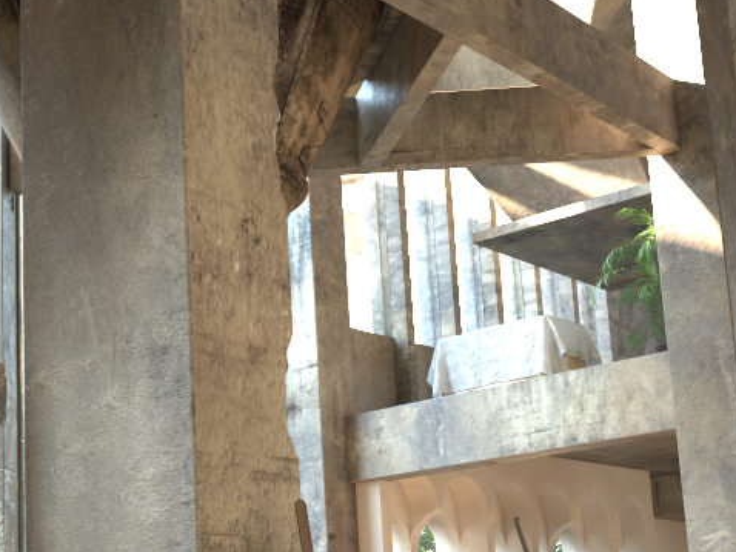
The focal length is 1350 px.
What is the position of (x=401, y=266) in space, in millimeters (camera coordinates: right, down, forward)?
(381, -96, 15643)

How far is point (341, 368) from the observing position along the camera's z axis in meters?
14.5

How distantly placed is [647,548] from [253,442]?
13.8 m

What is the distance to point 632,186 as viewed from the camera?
598 inches

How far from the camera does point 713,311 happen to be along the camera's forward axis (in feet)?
37.7

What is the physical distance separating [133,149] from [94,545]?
5.58 feet

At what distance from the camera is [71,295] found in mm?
6003

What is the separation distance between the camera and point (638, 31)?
41.0ft

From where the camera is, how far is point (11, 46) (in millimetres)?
9263

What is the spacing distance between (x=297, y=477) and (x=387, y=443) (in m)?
8.22

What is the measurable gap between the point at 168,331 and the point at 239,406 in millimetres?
426

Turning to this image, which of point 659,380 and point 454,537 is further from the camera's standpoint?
point 454,537

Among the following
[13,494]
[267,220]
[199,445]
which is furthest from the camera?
[13,494]

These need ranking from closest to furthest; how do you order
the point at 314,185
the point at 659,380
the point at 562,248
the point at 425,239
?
the point at 659,380
the point at 314,185
the point at 562,248
the point at 425,239

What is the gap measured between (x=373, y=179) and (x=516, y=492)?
125ft

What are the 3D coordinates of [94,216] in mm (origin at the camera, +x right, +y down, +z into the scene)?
(-1201, -259, 5997)

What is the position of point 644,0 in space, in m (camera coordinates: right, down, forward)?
(2.51, -2.48, 12.52)

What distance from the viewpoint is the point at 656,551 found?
1855cm

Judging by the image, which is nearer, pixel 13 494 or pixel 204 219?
pixel 204 219

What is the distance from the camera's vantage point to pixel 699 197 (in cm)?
1178

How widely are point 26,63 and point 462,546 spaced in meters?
10.3

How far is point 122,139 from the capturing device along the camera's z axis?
597cm

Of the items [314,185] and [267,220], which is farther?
[314,185]
